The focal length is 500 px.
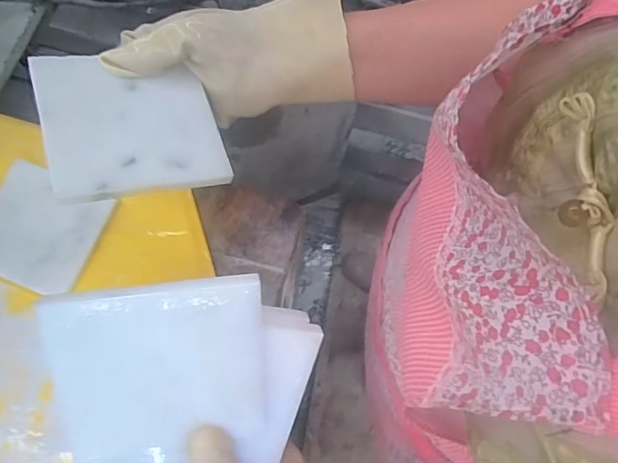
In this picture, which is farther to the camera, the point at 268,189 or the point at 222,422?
the point at 268,189

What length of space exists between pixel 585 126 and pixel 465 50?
162 millimetres

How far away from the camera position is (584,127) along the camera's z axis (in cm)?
17.7

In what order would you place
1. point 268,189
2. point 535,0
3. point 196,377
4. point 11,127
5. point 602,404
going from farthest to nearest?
point 268,189, point 11,127, point 535,0, point 196,377, point 602,404

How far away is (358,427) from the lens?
1.126 metres

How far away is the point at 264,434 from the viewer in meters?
0.287

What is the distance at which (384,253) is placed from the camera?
403mm

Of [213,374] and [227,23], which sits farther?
[227,23]

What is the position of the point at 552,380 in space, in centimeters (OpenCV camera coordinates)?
(7.8, 4.8, 16.0)

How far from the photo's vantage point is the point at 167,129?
0.308m

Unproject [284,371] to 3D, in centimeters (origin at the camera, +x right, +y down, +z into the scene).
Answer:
(-1.3, 7.7, 27.6)

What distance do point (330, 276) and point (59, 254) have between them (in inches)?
33.55

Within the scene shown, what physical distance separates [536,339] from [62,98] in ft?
0.912

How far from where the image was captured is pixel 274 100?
34.2 centimetres

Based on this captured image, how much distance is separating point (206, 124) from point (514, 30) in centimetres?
18.5

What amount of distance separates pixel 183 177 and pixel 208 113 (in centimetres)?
5.4

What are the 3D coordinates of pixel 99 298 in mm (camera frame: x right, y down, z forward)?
(-97, 31, 229)

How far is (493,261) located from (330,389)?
987 mm

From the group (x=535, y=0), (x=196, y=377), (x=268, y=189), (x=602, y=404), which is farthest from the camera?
(x=268, y=189)

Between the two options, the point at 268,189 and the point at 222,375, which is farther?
the point at 268,189

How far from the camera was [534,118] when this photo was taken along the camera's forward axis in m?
0.204

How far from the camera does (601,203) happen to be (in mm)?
173

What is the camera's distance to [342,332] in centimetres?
115.4
